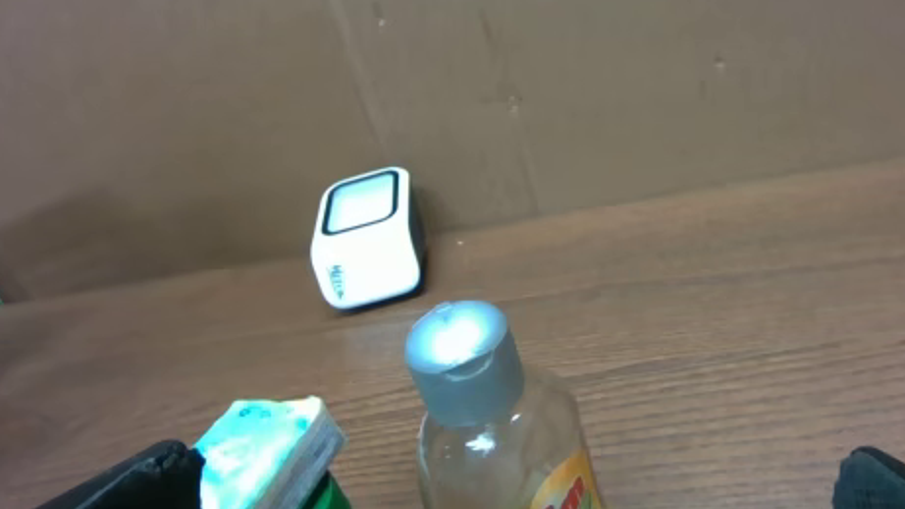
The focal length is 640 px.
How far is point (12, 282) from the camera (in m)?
0.87
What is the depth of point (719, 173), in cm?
60.2
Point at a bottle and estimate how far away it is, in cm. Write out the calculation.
Position in the image: (509, 490)
Opposite edges: (421, 484), (581, 437)
Size in the image = sqrt((581 - 421)^2 + (484 - 437)^2) = 167 px
Real size: about 5.1 cm
Depth = focal length * real size / size in the image = 640 * 5.1 / 167 = 19.5 cm
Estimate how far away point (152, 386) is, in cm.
54.7
